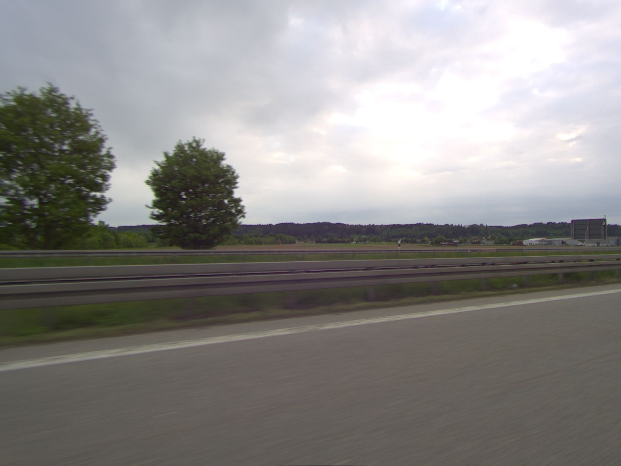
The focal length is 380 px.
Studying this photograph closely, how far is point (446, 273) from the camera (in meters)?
9.44

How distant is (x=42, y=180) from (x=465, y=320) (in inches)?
909

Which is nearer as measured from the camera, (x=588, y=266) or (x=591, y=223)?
(x=588, y=266)

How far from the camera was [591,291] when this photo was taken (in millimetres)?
10415

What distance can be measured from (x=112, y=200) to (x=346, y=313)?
23356 millimetres

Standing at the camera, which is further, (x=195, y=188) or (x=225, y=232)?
(x=225, y=232)

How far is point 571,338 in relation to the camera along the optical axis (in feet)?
18.1

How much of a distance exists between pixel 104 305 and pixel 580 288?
39.9 feet

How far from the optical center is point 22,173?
2353 cm

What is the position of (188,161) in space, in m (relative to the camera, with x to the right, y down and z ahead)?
(-8.28, -4.69, 26.44)

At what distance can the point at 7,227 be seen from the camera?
24.5 meters

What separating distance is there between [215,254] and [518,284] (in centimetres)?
1656

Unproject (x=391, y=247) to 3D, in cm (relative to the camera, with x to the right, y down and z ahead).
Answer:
(613, 105, 2848)

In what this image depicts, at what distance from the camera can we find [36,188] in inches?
920

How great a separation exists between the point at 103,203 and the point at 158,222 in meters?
3.84

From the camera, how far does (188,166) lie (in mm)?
25953

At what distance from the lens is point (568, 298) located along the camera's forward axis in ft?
29.2

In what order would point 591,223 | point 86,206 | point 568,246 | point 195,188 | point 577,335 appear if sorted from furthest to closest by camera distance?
1. point 591,223
2. point 568,246
3. point 195,188
4. point 86,206
5. point 577,335

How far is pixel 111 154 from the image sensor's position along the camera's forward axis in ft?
85.2

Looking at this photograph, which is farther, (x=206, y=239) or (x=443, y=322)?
(x=206, y=239)

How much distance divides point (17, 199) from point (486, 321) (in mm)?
28803

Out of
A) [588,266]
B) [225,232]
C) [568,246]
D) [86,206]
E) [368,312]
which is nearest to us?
[368,312]

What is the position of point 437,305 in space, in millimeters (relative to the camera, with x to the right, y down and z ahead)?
(2684, 1467, 7955)
